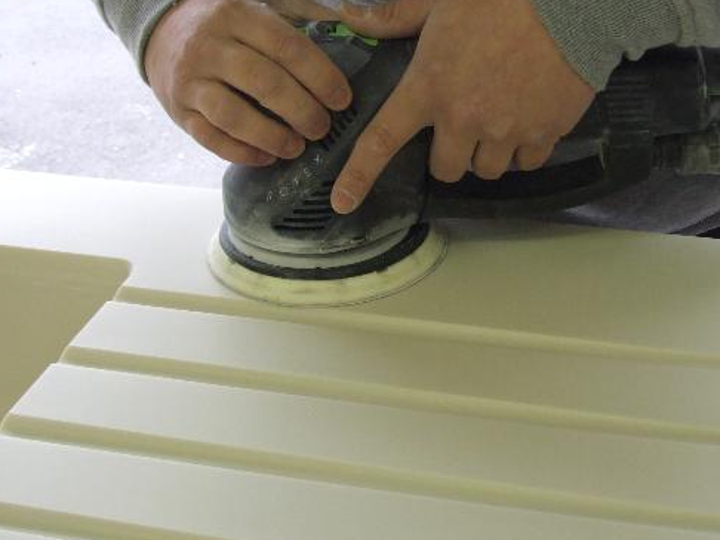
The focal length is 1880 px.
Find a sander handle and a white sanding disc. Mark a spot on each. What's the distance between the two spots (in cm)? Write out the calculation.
Sander handle: pixel (605, 141), depth ≈ 122.2 cm
White sanding disc: pixel (326, 287), depth ≈ 120.7 cm
Difference across the image ≈ 20.2 cm
Depth difference = 122.2 − 120.7 = 1.5 cm
Distance = √(difference across the image² + depth difference²) = √(20.2² + 1.5²) = 20.3 cm
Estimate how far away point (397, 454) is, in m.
1.080
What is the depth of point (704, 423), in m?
1.102
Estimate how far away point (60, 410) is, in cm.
111.1
